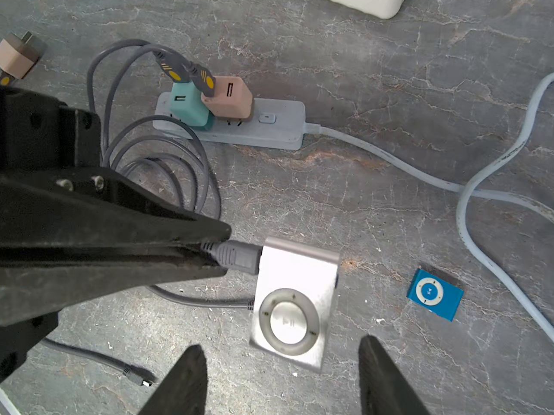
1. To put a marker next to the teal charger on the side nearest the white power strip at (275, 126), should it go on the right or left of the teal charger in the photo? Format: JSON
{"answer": "right"}
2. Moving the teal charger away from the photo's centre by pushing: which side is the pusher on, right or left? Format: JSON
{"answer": "right"}
